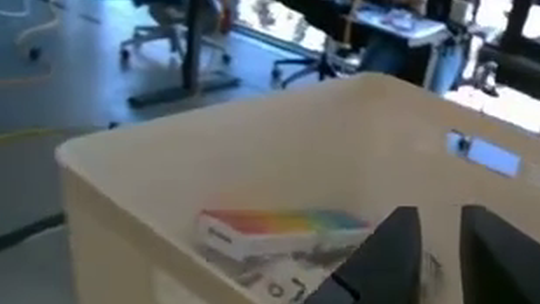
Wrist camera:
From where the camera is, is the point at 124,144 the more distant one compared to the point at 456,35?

No

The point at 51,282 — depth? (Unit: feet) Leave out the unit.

6.1

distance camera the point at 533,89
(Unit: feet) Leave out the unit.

3.4

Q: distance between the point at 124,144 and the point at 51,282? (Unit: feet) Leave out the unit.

5.3

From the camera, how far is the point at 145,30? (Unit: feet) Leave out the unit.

12.4

